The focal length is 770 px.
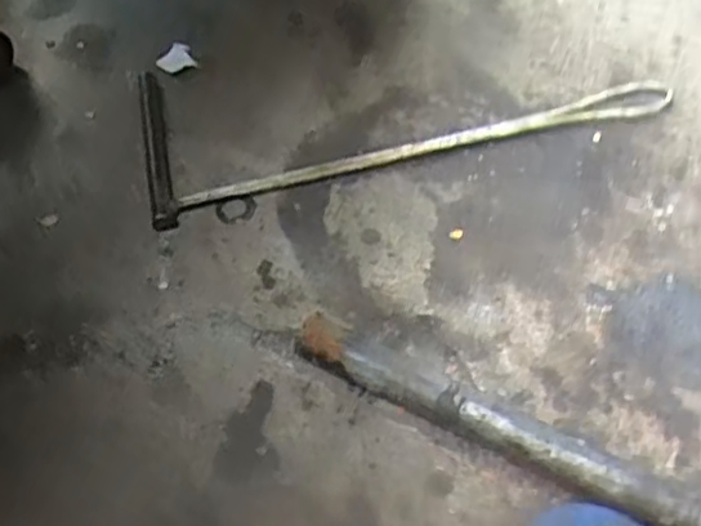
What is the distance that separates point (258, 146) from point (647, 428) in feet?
1.892

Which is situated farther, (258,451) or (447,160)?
(447,160)

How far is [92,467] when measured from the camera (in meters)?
0.780

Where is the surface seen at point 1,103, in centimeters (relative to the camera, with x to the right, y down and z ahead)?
(-47.0, -21.5, 103.3)

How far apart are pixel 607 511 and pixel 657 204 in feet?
1.275

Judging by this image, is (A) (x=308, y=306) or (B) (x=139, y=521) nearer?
(B) (x=139, y=521)

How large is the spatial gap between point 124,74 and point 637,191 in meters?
0.684

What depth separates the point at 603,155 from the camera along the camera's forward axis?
95.0 centimetres

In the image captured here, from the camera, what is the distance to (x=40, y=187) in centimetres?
96.9

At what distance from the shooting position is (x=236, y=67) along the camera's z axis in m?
1.015

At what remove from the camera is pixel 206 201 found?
934 mm

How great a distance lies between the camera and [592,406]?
792 mm

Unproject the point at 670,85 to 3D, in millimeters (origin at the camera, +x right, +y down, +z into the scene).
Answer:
(416, -230, 1010)

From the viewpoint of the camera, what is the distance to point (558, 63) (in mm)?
1040

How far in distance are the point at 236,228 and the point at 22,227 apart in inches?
10.38

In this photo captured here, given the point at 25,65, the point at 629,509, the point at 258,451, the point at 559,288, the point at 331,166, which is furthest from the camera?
the point at 25,65

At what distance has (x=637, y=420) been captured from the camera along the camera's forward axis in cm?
78.1

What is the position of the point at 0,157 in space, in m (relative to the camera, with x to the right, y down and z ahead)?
(-0.457, -0.137, 1.001)

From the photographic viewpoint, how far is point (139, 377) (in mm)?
829

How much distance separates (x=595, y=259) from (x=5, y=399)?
667 mm

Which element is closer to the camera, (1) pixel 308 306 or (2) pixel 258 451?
(2) pixel 258 451

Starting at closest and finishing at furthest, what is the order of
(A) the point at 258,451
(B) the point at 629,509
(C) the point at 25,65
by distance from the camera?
(B) the point at 629,509
(A) the point at 258,451
(C) the point at 25,65

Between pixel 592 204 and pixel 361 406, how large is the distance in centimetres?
36.6
